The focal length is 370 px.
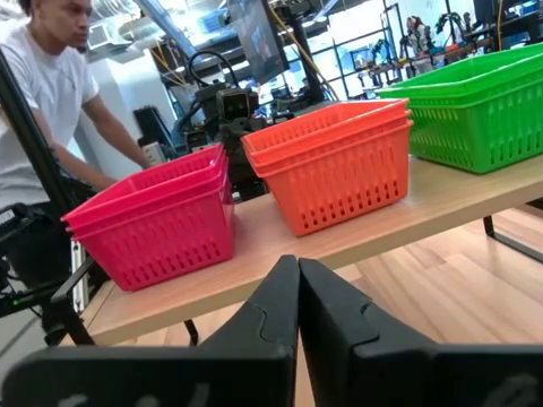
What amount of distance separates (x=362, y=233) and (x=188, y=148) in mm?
376

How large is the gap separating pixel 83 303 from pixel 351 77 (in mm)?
3751

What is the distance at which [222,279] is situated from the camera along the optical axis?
26.1cm

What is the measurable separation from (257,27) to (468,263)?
3.066 ft

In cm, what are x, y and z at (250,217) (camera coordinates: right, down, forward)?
(-2.1, 1.4, 37.0)

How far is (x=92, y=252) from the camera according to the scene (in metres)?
0.266

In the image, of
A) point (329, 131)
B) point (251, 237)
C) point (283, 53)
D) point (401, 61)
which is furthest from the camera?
point (401, 61)

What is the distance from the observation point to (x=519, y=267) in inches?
15.58

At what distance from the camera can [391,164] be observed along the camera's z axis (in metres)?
0.266

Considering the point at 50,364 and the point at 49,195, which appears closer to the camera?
the point at 50,364

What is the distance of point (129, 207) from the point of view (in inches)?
10.10

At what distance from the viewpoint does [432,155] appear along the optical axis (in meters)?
0.329

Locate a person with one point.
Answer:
(60, 86)

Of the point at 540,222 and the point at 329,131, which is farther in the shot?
the point at 540,222

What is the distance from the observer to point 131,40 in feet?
12.461

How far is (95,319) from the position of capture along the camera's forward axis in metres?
0.264

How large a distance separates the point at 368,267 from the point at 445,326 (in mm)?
153

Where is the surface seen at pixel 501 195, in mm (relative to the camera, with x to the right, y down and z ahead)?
(156, -6, 250)
